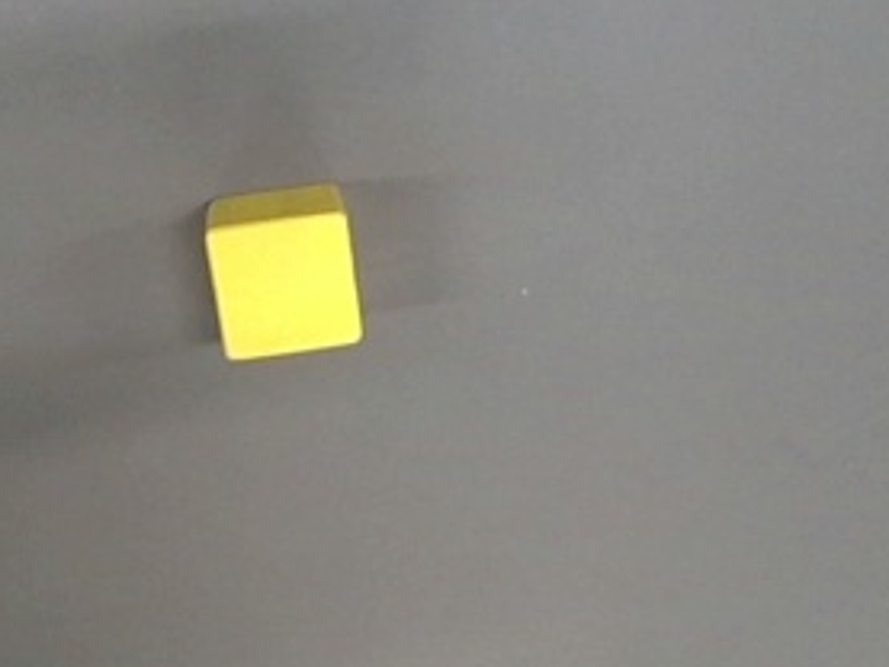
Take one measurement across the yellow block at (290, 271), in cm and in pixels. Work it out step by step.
Physical size ≈ 5.2 cm
Edge pixels: (208, 283), (354, 262)
Size in the image = √((354 − 208)² + (283 − 262)²) = 148 px
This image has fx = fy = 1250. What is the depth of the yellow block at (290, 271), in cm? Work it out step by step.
Distance = focal length × physical size ÷ size in the image = 1250 × 5.2 ÷ 148 = 43.9 cm
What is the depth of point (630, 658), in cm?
55.9
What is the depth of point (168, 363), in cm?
50.0
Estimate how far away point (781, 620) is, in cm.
55.4
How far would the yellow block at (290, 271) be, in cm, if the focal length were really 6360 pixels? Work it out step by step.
Distance = focal length × physical size ÷ size in the image = 6360 × 5.2 ÷ 148 = 223.5 cm
